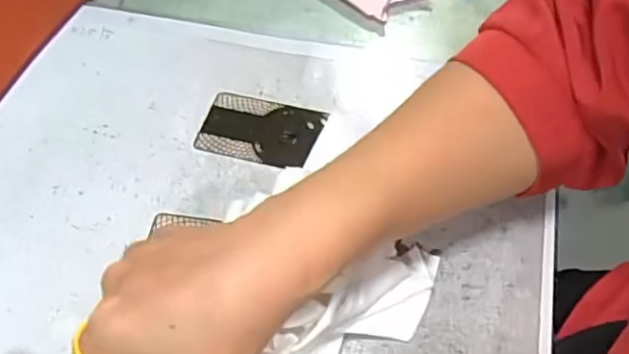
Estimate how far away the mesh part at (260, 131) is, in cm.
37.7
